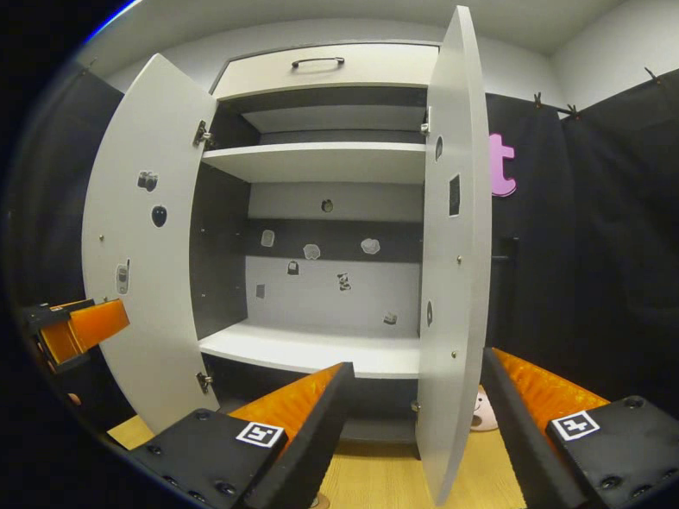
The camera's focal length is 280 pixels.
**Question:** How far is pixel (479, 160) from where the picture was taken? I need it in centimetres. Digits only.
**Answer:** 19.7

**Question:** Is pixel (390, 98) more in the foreground than pixel (212, 68)? Answer yes or no.
**Answer:** yes

**Question:** Find the depth of pixel (229, 147). I need it in centimetres. Digits only.
**Answer:** 64.0

**Question:** Say the depth of pixel (202, 354). I need it in centimetres. Digits only.
**Answer:** 53.7

